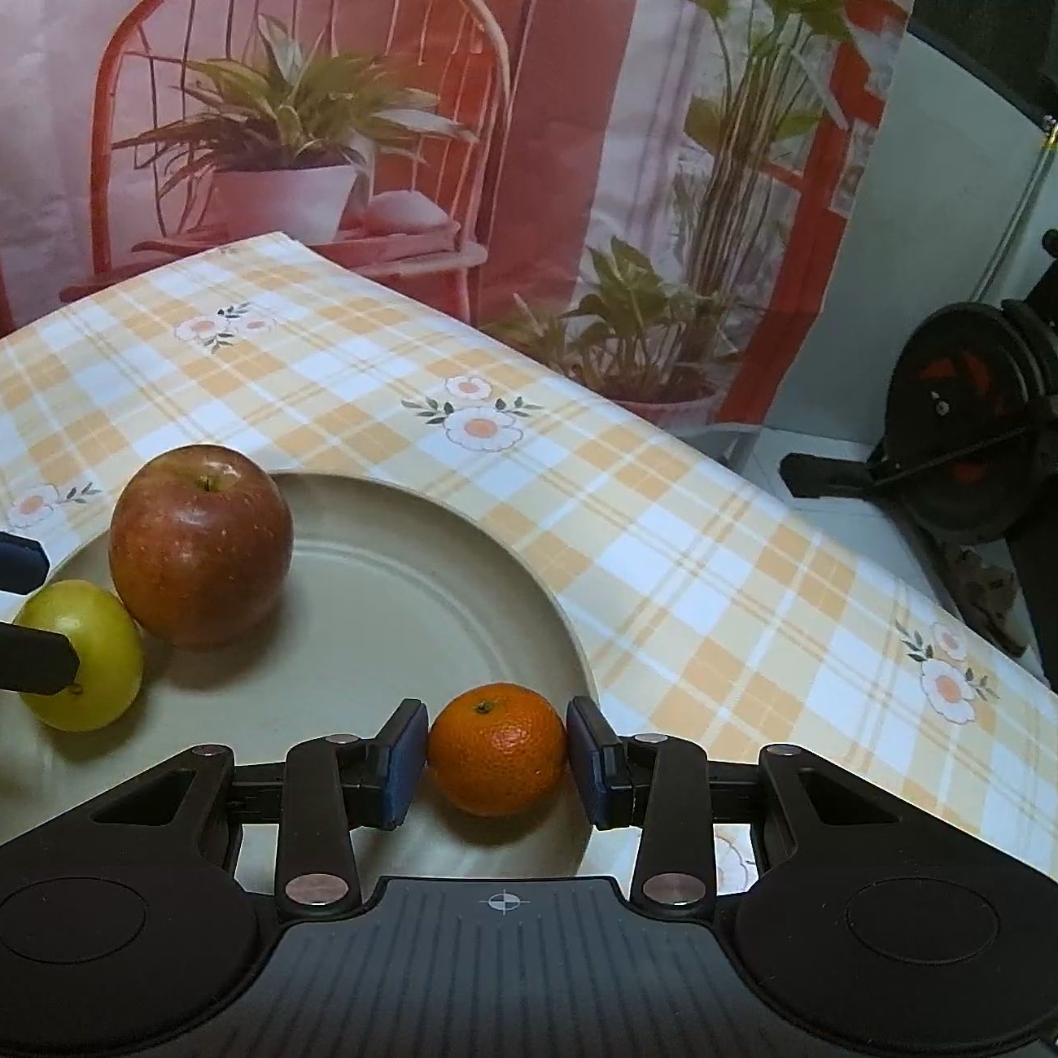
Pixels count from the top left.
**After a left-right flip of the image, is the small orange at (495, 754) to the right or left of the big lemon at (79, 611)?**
left

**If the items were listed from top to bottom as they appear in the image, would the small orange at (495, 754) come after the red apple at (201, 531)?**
yes

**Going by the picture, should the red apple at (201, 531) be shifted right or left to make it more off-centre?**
left

